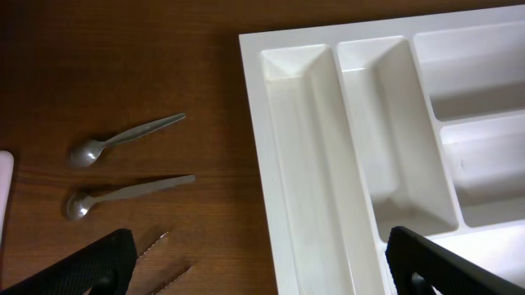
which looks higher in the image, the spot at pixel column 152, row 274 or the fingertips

The fingertips.

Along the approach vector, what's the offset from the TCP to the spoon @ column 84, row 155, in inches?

About 6.7 inches.

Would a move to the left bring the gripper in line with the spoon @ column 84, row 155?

Yes.

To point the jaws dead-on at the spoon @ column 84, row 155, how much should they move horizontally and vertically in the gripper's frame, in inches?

7.3 inches to the left / 2.1 inches down.

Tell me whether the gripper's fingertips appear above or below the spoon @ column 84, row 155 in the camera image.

Below.

